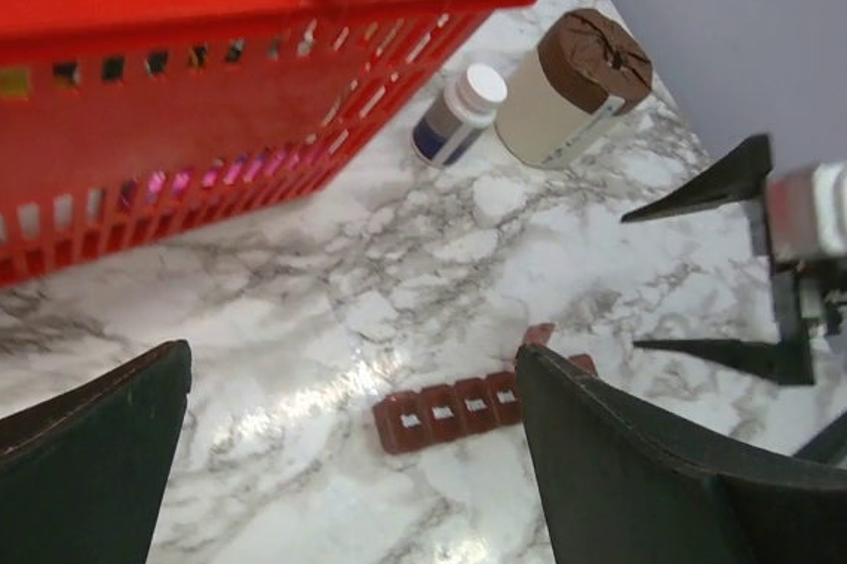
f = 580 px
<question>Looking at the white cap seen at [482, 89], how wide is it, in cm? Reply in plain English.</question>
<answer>A grasp on the white cap seen at [482, 89] requires a jaw opening of about 3.8 cm.</answer>
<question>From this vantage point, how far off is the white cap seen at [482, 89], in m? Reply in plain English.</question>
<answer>The depth of the white cap seen at [482, 89] is 0.457 m.</answer>
